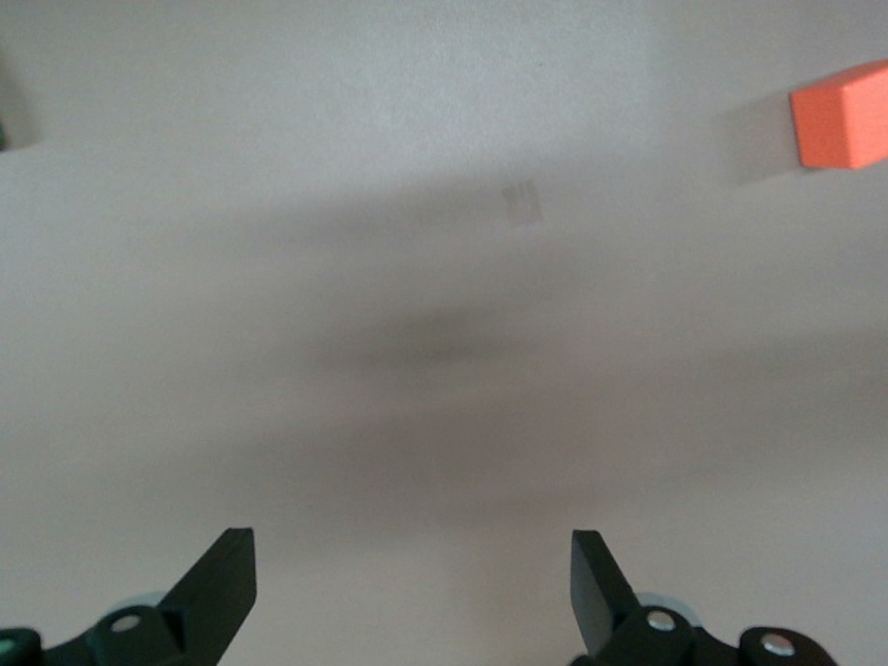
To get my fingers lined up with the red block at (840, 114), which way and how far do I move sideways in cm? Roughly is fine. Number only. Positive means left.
-24

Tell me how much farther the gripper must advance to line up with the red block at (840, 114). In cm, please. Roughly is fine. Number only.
16

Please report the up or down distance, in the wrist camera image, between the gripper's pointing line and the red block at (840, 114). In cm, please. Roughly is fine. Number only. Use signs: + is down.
-18

